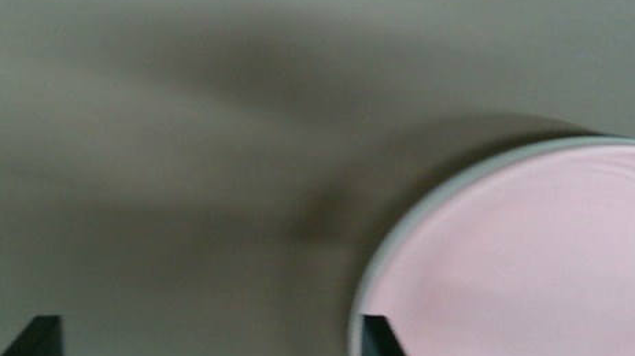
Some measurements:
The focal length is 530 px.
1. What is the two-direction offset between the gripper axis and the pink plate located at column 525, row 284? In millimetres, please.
Shift 149 mm right and 23 mm down.
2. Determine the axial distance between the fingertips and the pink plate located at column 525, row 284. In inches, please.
3.8 in forward.
